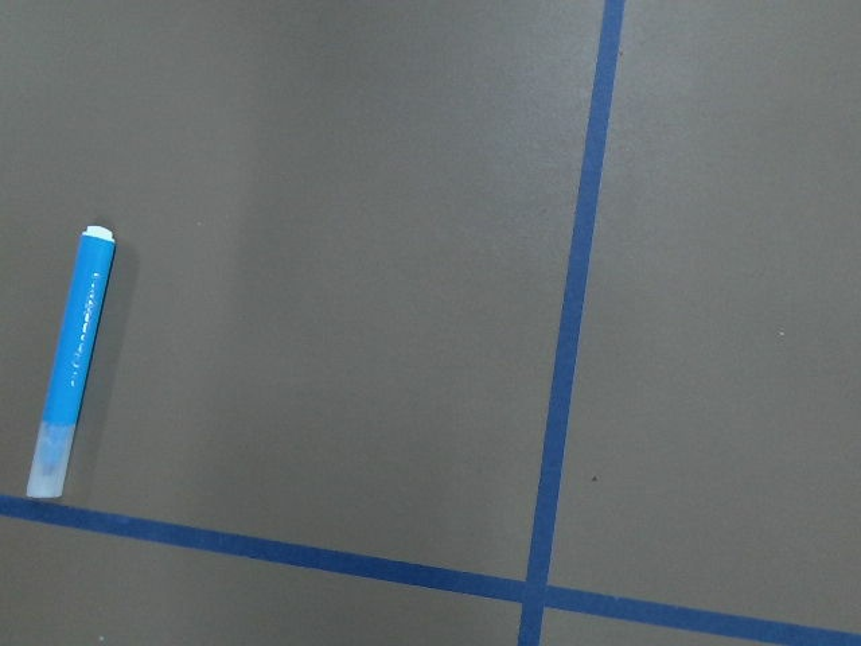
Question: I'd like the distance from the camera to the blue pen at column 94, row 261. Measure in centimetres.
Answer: The blue pen at column 94, row 261 sits about 31 centimetres away.

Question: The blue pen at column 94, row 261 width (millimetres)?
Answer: Around 16 millimetres, I'd say.

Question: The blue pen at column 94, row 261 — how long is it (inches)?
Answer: About 5 inches, I think.

